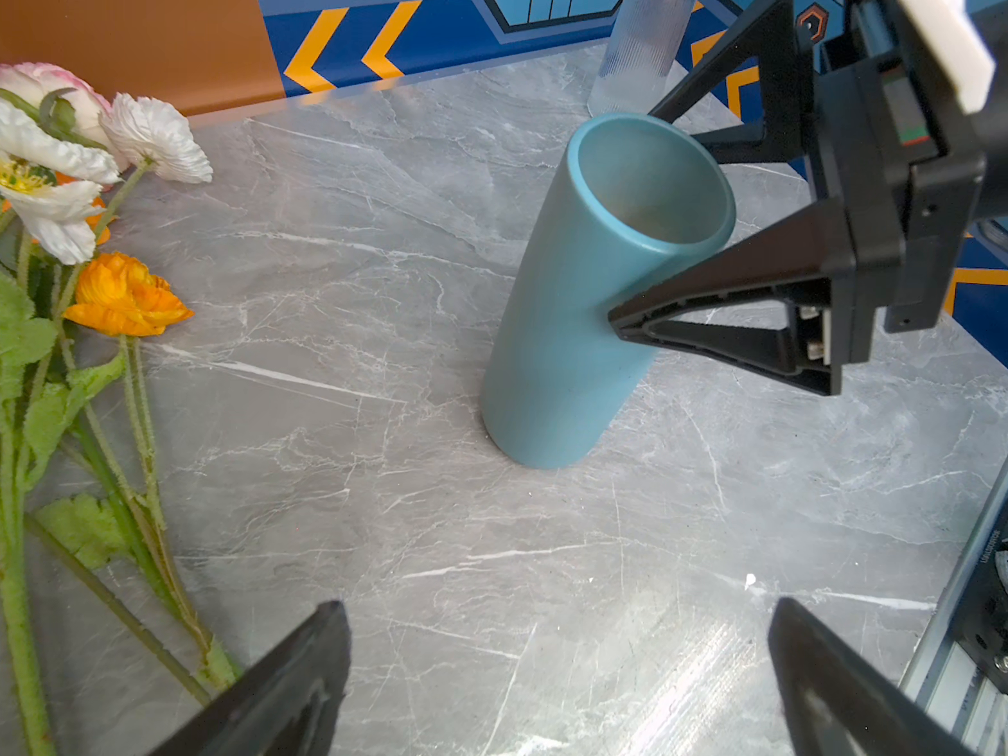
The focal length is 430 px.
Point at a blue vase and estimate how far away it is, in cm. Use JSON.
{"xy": [639, 207], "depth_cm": 20.5}
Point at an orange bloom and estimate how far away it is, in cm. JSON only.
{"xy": [125, 300], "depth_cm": 27.5}
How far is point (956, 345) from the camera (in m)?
0.523
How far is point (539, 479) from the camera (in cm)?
32.6
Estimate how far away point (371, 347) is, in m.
0.340
